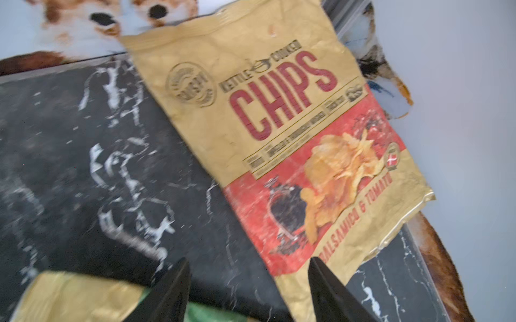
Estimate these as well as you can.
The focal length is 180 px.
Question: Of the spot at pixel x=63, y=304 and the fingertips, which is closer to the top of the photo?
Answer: The fingertips.

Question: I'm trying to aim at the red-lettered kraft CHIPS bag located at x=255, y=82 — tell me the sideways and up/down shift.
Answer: 0.3 cm right / 7.5 cm up.

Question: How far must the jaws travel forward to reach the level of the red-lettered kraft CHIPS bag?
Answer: 13.6 cm.

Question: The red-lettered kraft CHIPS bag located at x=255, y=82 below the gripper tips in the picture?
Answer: No.

